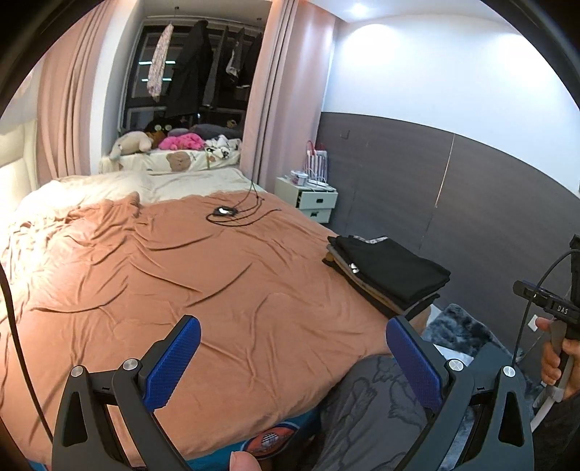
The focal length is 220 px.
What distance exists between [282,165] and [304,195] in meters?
0.416

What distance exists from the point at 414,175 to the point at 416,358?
62.87 inches

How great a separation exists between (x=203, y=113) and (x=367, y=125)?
165.7 centimetres

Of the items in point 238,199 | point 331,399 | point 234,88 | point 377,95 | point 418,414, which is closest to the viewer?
point 418,414

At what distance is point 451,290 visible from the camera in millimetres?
1206

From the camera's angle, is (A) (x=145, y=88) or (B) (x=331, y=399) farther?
(A) (x=145, y=88)

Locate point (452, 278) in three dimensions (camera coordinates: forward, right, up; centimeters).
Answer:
(119.8, 107.2, -18.0)

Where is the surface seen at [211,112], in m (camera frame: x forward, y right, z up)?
(2.026, -0.886, 1.554)

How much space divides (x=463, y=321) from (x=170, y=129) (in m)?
2.894

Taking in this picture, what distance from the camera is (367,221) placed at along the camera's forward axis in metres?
1.737

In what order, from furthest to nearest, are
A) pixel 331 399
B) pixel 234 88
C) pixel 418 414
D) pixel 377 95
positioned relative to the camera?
1. pixel 234 88
2. pixel 377 95
3. pixel 331 399
4. pixel 418 414

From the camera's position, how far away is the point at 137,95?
5.105 ft

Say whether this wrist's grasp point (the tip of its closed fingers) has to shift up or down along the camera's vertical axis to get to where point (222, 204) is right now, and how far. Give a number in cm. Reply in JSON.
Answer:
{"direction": "up", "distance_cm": 25.5}

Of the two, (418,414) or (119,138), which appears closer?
(418,414)

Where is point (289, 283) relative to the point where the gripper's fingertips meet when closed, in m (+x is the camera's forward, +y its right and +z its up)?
(0.476, -0.005, -0.053)

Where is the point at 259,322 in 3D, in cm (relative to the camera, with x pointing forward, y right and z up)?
(46.4, -6.8, -15.3)

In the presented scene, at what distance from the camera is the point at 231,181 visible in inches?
55.69

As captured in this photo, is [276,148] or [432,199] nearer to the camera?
[432,199]

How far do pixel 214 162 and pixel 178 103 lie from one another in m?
0.717

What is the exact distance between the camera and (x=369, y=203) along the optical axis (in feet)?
5.552

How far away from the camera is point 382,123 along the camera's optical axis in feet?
4.677

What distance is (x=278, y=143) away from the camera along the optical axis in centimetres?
175.3

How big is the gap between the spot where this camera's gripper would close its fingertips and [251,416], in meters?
0.288

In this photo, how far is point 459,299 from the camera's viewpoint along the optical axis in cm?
116.2

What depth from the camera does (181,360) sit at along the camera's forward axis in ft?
0.272

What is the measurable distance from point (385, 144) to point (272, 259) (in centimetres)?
137.9

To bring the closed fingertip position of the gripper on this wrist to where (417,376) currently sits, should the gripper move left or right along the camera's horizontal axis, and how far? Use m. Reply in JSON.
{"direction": "right", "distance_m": 0.052}
